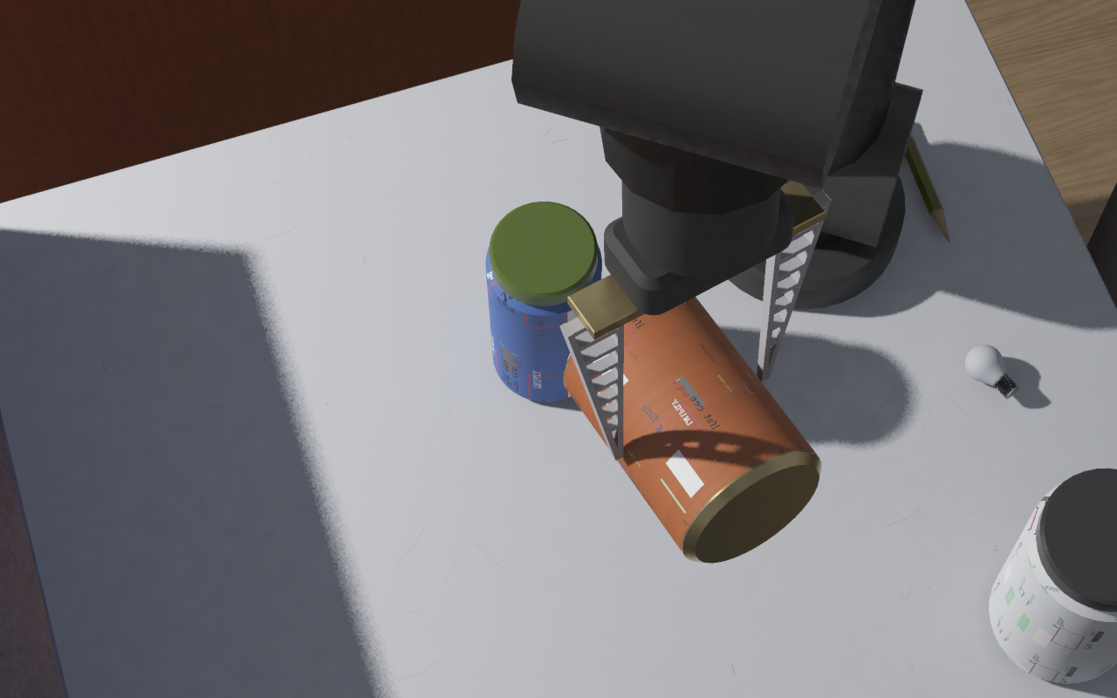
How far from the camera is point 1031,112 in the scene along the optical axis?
243.1 cm

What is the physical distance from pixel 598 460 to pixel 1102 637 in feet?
1.086

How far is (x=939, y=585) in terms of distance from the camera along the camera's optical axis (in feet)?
4.311

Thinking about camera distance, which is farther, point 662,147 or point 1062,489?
point 1062,489

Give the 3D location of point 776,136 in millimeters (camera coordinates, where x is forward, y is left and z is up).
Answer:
(702, -71, 70)

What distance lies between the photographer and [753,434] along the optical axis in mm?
930

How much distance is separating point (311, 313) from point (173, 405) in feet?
0.350

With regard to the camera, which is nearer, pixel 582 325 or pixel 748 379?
pixel 582 325

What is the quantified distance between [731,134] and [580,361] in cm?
18.5

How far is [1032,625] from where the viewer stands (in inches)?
48.30

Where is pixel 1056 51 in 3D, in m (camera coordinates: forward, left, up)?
(2.465, -0.573, 0.342)

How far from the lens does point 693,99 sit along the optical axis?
2.301ft

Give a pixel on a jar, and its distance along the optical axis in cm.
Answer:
[536, 293], 123.0 cm

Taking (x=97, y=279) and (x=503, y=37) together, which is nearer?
(x=97, y=279)

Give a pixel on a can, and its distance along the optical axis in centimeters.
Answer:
(704, 436), 93.1 centimeters

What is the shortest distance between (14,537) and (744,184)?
3.051 ft

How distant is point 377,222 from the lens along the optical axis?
1.422 metres

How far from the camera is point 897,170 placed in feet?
4.175

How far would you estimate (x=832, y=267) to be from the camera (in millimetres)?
1367
